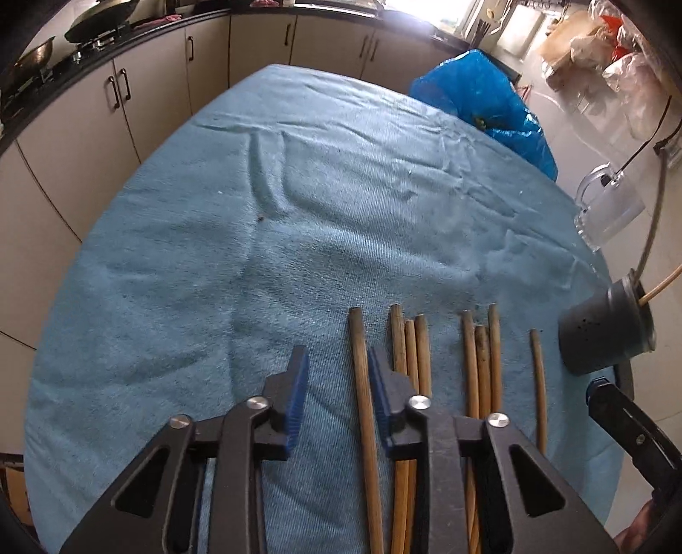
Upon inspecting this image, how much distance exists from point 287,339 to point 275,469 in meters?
0.073

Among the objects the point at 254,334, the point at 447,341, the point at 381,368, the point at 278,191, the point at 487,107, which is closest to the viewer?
the point at 381,368

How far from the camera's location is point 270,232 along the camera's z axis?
16.8cm

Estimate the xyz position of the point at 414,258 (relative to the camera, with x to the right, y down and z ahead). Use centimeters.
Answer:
(5.5, -1.9, 18.6)

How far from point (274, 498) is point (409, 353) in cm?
11.5

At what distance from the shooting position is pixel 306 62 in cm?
94.9

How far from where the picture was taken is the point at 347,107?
0.273 m

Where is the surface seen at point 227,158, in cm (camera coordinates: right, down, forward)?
(-9.6, -10.9, 19.2)

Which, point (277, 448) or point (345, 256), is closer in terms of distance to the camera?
point (277, 448)

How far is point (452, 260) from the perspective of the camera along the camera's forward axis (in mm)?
195

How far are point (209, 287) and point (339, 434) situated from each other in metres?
0.112

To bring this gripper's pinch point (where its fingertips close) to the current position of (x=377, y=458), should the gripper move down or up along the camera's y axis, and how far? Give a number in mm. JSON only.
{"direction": "down", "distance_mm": 61}

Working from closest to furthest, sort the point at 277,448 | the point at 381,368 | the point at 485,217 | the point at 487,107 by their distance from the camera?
the point at 277,448 < the point at 381,368 < the point at 485,217 < the point at 487,107

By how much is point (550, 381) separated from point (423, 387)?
14.8 centimetres

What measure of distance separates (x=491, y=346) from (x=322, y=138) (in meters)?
0.237

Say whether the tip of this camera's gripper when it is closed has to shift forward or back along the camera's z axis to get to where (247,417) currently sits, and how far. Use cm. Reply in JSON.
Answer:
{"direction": "back", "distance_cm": 5.8}

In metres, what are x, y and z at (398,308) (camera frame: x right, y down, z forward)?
(0.037, 0.014, 0.160)

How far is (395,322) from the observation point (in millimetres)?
156

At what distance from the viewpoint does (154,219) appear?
152 millimetres

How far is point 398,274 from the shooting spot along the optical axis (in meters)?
0.176

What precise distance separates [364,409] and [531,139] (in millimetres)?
587

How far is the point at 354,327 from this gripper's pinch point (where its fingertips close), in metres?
0.024

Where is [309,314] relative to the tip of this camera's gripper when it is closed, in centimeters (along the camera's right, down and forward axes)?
(-1.7, -1.8, 2.0)

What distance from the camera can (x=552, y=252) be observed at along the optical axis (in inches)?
9.75

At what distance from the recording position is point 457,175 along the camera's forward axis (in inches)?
10.03

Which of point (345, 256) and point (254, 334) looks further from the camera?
point (345, 256)

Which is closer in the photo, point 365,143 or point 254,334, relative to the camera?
point 254,334
